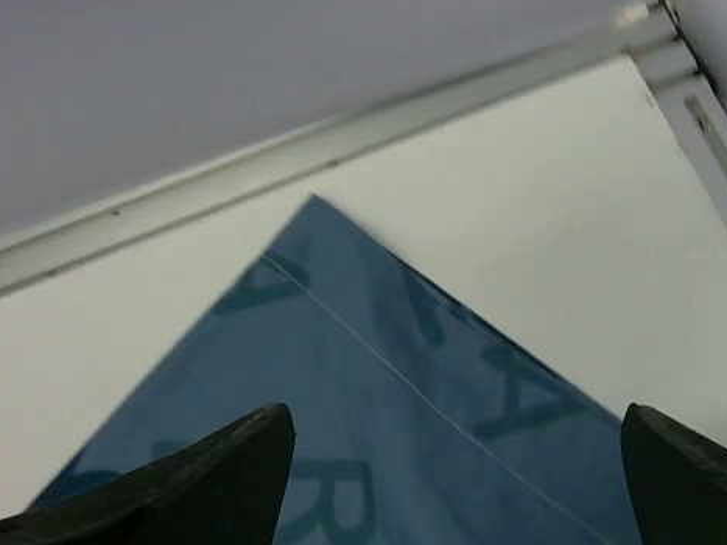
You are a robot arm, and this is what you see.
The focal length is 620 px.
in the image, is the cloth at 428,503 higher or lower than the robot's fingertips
lower
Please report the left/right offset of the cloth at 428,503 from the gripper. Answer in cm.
1.3cm left
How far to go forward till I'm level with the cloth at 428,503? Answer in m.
0.054m
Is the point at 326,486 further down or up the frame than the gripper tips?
down
